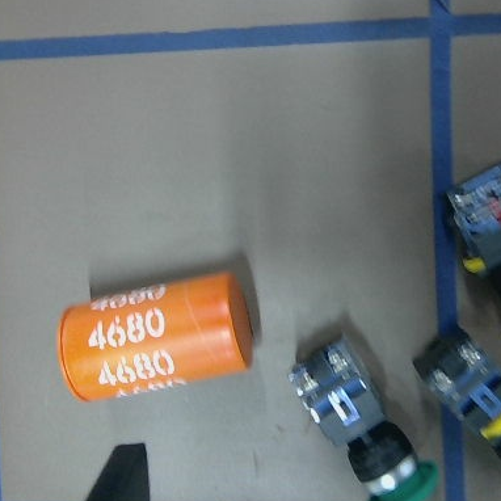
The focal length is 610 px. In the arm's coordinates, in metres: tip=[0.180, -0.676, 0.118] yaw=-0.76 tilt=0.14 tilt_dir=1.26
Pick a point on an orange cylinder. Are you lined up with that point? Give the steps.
Orange cylinder: pixel (177, 333)
Going straight down, the gripper lands at: (326, 367)
Gap right in the picture ≈ -0.063 m
Gap up in the picture ≈ 0.019 m
Picture right, in the arm's axes = (cos(yaw), sin(yaw)) = (cos(-0.76), sin(-0.76)) = (0.725, -0.689)
Picture up, in the arm's axes = (-sin(yaw), cos(yaw)) = (0.689, 0.725)
Move = gap right * picture right + gap up * picture up = -0.063 * (0.725, -0.689) + 0.019 * (0.689, 0.725) = (-0.033, 0.057) m
Goal = tip + move = (0.180, -0.676) + (-0.033, 0.057) = (0.147, -0.619) m
Length of the move = sqrt((-0.033)^2 + 0.057^2) = 0.066 m
Lined up (within 0.02 m)? 0.066 >= 0.02, so no
